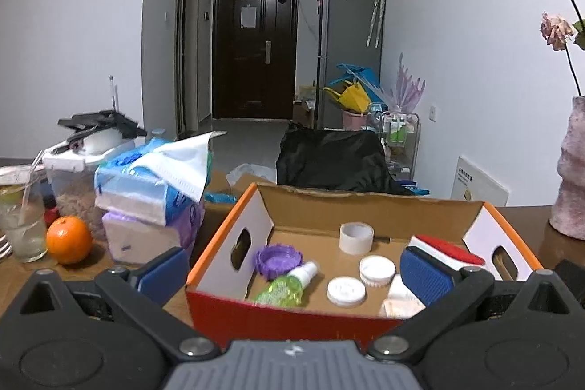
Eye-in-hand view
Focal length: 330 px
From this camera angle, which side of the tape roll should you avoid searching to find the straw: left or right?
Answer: Right
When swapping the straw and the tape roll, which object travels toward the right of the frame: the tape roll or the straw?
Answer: The straw
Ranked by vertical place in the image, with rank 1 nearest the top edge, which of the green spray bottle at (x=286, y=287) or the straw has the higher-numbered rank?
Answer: The green spray bottle
